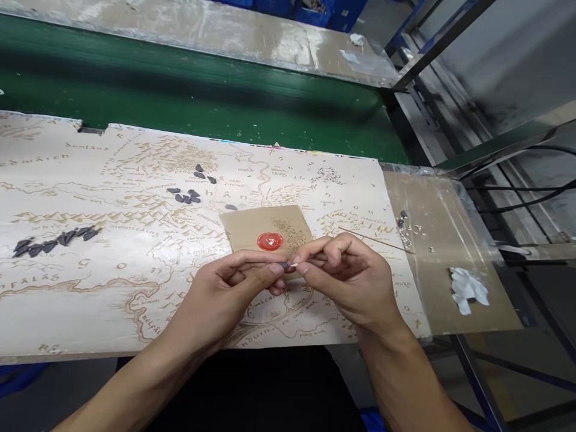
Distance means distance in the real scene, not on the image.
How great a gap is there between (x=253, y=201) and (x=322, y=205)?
5.16 inches

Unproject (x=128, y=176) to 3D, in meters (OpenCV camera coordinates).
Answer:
(-0.256, -0.085, 0.263)

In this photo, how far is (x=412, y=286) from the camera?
36.2 cm

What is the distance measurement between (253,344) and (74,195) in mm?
379

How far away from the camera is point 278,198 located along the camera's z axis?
34.1cm

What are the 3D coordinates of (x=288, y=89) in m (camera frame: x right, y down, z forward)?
(-0.002, -0.442, 0.502)

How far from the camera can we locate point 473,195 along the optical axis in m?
0.54

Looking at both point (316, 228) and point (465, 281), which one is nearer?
point (316, 228)

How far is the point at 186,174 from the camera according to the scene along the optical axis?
0.30 meters

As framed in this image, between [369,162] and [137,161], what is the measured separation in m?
0.47

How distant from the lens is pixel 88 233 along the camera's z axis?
0.21 metres

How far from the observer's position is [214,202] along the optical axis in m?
0.30

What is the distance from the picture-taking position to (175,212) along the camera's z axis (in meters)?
0.27

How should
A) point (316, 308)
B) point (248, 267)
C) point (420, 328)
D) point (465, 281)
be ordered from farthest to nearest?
point (465, 281) → point (420, 328) → point (316, 308) → point (248, 267)

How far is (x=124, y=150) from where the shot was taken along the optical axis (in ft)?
0.90

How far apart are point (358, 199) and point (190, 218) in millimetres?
318

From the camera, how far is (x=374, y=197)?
42.0 centimetres

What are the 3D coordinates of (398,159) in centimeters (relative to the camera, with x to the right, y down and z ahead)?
(26.7, -18.6, 52.1)

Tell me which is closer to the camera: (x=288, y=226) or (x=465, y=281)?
(x=288, y=226)

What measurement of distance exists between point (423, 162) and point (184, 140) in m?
0.60

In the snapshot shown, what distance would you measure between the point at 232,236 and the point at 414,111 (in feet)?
2.41

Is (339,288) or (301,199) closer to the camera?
(339,288)

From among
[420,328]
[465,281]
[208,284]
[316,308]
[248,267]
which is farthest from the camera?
[465,281]
